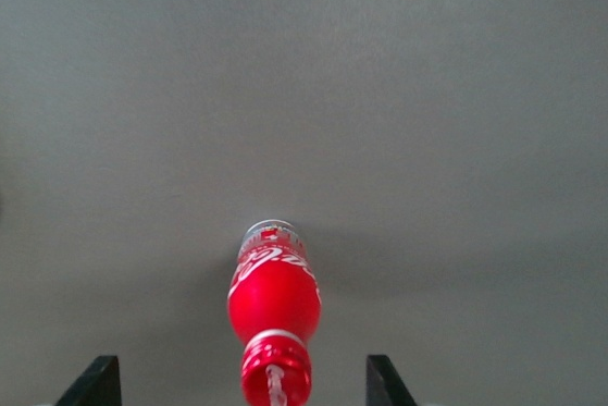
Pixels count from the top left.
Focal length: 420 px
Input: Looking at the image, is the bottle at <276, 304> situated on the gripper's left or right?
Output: Right
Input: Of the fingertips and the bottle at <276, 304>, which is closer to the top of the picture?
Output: The bottle at <276, 304>
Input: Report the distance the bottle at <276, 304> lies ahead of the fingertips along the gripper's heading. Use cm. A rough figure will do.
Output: 3cm
